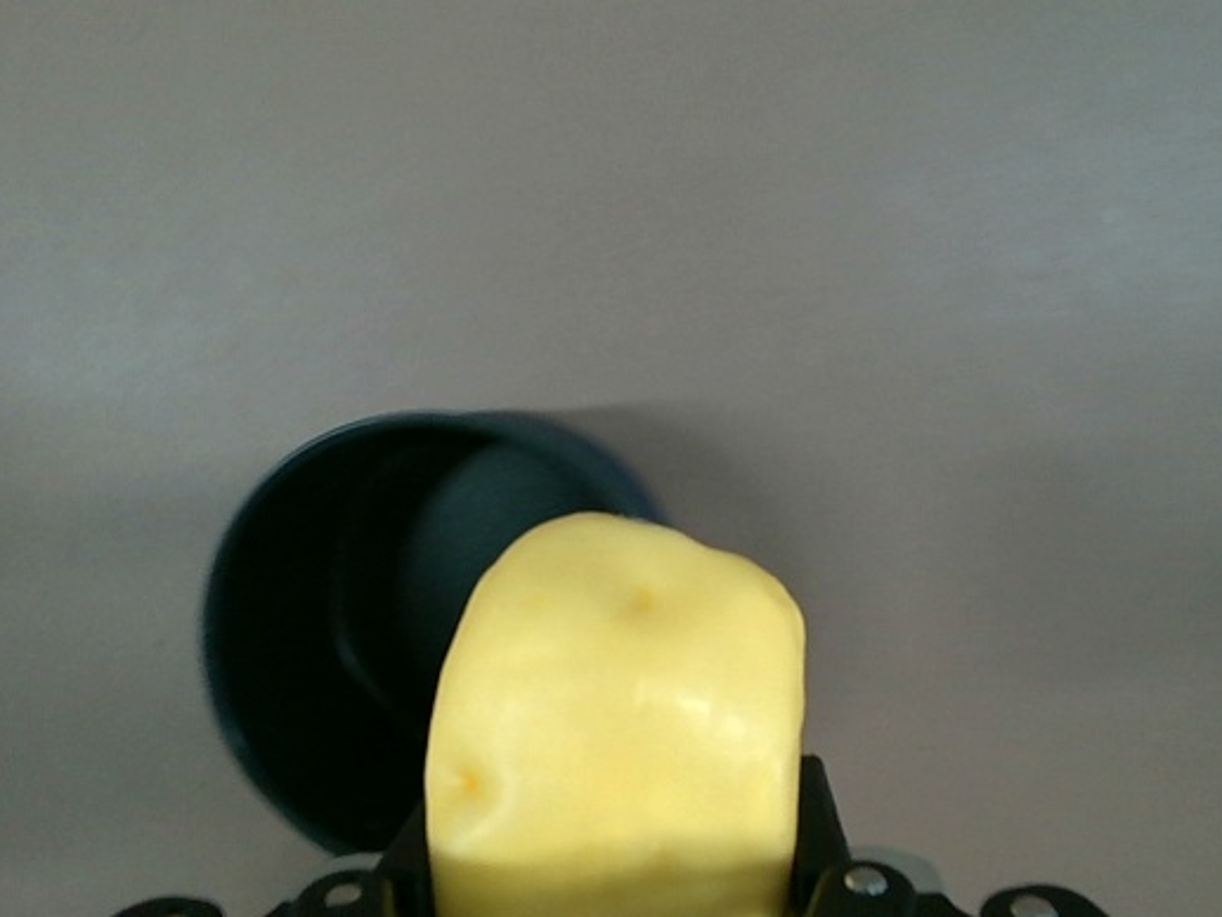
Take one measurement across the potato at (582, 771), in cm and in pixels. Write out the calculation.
True size: about 5.1 cm
Opposite edges: (424, 771), (797, 771)
Size in the image = 797 - 424 = 373 px
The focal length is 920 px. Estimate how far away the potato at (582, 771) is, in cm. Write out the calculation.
Distance = focal length * true size / size in the image = 920 * 5.1 / 373 = 12.6 cm
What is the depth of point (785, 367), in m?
0.373
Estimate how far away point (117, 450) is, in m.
0.401
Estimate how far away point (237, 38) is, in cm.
37.3
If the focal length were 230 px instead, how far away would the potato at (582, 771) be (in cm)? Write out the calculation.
Distance = focal length * true size / size in the image = 230 * 5.1 / 373 = 3.1 cm
